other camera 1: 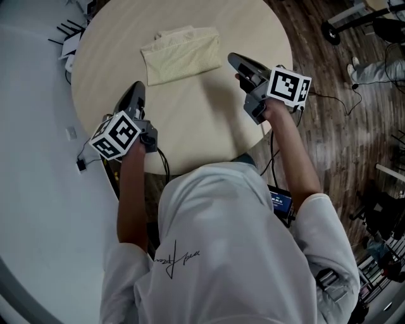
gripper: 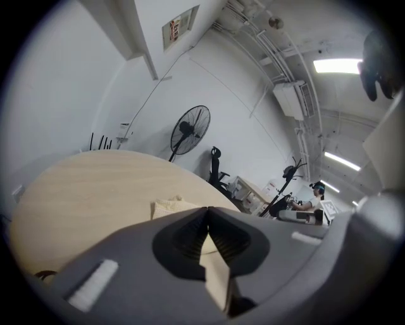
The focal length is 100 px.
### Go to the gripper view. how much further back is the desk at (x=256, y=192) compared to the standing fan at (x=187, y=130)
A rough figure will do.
Something like 2 feet.

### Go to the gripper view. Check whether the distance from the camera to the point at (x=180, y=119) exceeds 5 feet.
no

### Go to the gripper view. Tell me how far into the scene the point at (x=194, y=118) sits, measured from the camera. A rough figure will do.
Close to 4 feet.

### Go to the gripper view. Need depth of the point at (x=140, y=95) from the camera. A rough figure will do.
It's about 3 feet away.

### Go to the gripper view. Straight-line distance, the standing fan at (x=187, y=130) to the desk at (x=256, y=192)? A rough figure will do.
Approximately 6 feet.

